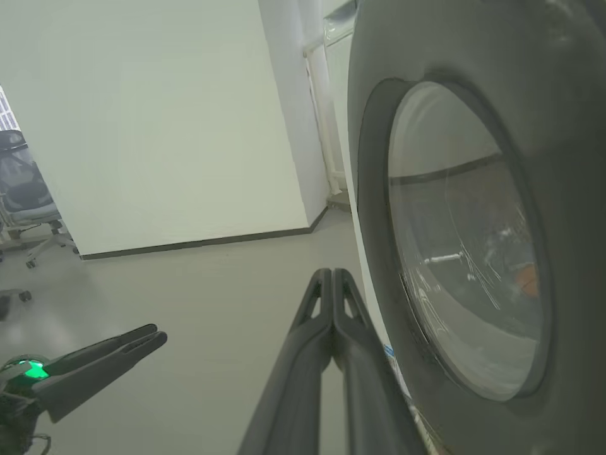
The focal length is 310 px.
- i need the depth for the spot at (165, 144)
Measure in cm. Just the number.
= 190.6
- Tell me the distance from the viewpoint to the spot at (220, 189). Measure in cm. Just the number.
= 190.6
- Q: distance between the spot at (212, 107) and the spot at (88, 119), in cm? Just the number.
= 83.1
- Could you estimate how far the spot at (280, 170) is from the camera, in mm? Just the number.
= 1775
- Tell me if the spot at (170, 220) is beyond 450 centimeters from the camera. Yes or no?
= no
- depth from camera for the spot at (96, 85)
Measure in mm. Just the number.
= 1871
